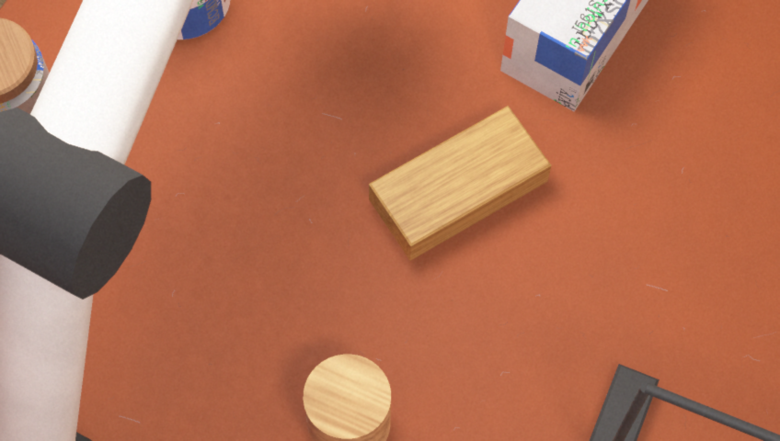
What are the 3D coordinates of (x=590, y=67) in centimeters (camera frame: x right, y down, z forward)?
(14.5, -11.1, 115.7)

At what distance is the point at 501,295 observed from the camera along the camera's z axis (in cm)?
114.4

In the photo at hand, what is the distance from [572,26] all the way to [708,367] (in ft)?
0.854

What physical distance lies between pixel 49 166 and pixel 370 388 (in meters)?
0.335

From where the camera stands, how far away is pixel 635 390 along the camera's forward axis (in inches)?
43.50

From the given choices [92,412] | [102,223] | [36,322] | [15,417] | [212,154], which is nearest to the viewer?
[102,223]

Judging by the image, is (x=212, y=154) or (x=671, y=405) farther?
(x=212, y=154)

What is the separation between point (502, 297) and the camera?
3.753ft

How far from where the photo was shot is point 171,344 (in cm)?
112.8

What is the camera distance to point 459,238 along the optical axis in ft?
3.810

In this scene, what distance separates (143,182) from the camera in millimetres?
814

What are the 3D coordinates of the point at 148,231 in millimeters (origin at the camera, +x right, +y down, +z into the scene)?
(-176, 8, 1162)

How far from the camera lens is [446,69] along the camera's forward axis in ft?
3.989

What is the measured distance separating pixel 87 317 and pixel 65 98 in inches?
5.03

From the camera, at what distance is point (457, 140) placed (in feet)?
3.799

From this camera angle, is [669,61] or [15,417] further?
[669,61]

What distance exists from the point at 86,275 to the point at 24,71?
0.290 m
